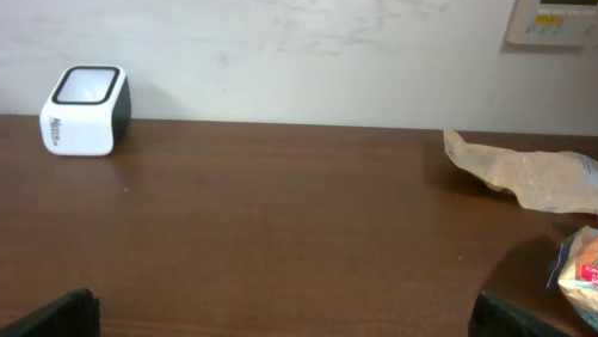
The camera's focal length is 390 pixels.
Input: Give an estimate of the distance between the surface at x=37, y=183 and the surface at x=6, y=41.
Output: about 0.275 m
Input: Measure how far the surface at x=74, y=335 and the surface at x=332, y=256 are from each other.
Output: about 0.295 m
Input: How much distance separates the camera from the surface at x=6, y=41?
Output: about 0.560 m
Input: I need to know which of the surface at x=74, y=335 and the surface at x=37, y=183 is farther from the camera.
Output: the surface at x=37, y=183
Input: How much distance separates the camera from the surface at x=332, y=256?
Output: about 0.363 m
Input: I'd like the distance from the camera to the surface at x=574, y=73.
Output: about 0.601 m
